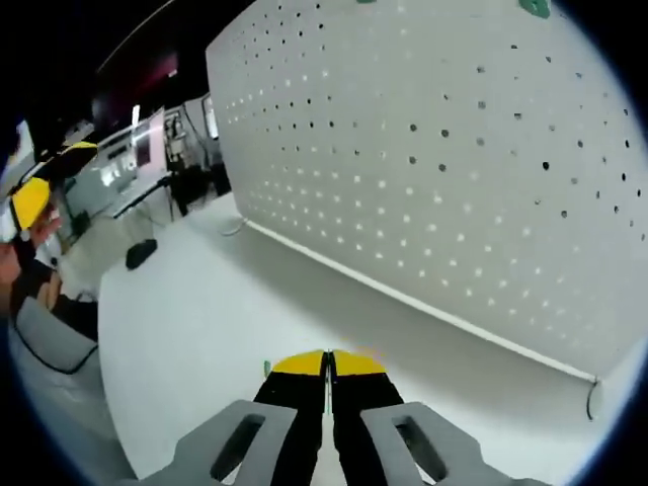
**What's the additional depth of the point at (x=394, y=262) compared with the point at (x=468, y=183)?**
3.5 in

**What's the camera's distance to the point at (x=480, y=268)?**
5.8 in

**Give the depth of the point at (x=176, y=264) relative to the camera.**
12.8 in

